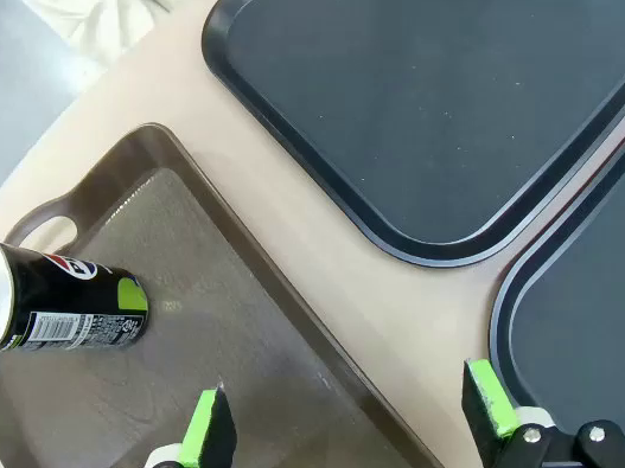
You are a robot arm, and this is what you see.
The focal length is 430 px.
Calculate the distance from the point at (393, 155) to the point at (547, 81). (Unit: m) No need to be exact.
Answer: It comes to 0.12 m.
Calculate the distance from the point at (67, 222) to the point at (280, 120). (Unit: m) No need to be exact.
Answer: It comes to 0.18 m.
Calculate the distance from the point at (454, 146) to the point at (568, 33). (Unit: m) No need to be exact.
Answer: It comes to 0.13 m.
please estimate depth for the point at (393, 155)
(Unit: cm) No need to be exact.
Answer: Looks like 25 cm.
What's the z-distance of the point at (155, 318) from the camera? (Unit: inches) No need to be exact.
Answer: The depth is 10 in.
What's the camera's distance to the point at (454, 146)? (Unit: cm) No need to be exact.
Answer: About 25 cm.
